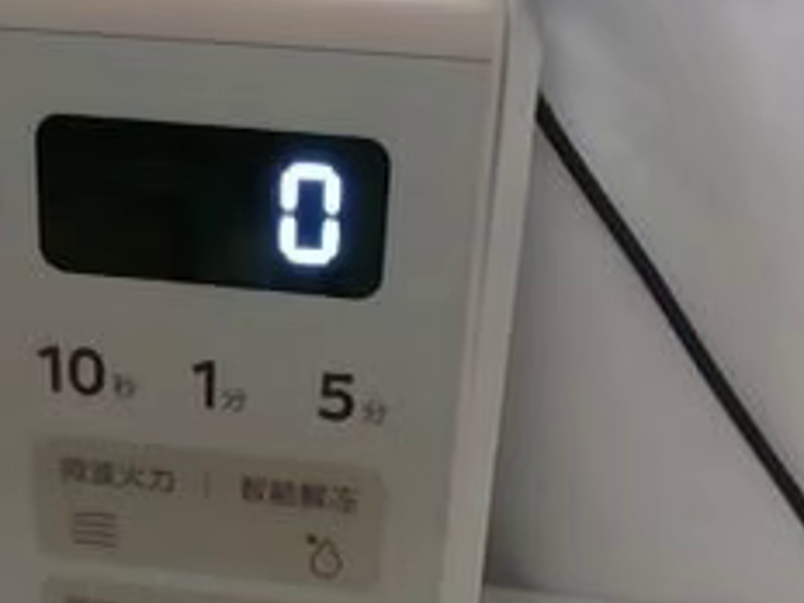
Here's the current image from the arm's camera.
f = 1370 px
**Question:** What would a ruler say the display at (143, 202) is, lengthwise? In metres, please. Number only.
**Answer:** 0.054

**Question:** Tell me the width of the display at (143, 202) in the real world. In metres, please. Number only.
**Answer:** 0.024

